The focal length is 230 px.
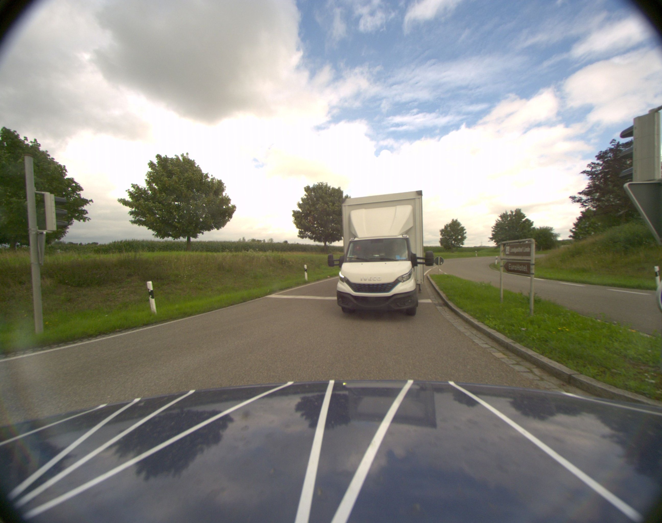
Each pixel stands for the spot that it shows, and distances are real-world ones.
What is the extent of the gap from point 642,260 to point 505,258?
17771 mm

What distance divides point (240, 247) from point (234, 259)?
888 inches

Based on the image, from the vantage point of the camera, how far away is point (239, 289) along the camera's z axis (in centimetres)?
1207

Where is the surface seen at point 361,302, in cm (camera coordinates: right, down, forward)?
(76, 100, 607)

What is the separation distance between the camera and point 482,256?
4553 centimetres

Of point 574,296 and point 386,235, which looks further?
point 574,296

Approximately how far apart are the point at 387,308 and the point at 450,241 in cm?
5863

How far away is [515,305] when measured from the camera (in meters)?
6.54

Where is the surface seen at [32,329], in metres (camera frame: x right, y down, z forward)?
(-6.49, 1.42, 5.03)

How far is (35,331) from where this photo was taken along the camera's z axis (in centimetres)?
504

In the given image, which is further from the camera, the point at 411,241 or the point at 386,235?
the point at 411,241

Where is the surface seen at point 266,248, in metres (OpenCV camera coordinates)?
(-11.12, -2.65, 39.37)

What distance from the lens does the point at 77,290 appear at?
312 inches

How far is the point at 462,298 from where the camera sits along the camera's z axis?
7.60 meters

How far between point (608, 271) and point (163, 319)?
83.8ft

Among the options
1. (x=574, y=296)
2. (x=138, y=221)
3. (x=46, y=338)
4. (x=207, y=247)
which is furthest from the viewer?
(x=207, y=247)

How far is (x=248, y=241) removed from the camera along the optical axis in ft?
134

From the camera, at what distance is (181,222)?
2014cm

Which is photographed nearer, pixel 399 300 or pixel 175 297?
pixel 399 300

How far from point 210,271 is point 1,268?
651 cm

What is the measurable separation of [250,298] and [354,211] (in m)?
5.20

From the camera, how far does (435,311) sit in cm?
703

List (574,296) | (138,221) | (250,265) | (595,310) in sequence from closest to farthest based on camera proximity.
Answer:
(595,310) < (574,296) < (250,265) < (138,221)
